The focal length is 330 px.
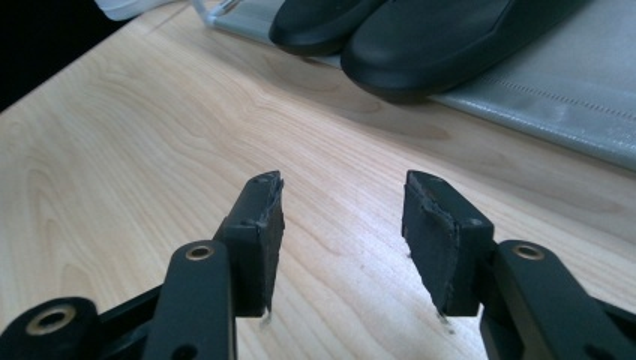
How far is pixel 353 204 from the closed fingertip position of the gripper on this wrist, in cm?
7.4

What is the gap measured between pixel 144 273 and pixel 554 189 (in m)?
0.232

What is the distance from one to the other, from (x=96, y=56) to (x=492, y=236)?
0.506 m

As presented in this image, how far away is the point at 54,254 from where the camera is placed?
235 millimetres

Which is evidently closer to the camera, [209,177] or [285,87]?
[209,177]

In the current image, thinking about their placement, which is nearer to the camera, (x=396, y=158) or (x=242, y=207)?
(x=242, y=207)

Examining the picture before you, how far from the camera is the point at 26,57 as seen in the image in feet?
1.455

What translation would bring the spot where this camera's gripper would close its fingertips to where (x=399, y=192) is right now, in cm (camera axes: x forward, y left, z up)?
(6.8, -3.7, -0.1)

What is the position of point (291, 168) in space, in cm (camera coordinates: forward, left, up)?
(21.4, 1.7, 0.7)

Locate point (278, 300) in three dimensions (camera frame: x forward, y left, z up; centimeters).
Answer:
(16.6, 2.0, -6.2)

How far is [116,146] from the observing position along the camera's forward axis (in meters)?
0.289

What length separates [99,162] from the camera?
0.282m

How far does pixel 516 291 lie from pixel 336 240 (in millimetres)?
121

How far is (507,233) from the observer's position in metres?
0.152

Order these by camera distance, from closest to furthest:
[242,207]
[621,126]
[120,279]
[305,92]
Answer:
[242,207]
[621,126]
[120,279]
[305,92]

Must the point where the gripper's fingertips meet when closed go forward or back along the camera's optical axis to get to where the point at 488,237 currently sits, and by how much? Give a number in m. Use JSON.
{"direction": "back", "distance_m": 0.042}

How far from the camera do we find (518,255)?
0.066 meters

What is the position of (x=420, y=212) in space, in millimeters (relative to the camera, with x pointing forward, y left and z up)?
(90, -29, -9)

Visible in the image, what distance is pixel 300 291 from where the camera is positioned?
16.5 centimetres

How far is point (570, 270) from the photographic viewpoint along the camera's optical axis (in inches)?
5.36

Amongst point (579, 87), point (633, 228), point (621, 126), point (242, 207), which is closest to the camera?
point (242, 207)

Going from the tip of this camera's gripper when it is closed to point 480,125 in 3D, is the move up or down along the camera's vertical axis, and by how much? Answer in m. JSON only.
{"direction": "up", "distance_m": 0.038}

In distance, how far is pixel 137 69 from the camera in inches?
14.23

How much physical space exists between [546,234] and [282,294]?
0.420ft

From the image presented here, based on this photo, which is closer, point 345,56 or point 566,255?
point 566,255

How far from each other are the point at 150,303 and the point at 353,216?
0.127 m

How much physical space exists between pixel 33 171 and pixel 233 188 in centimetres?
22.9
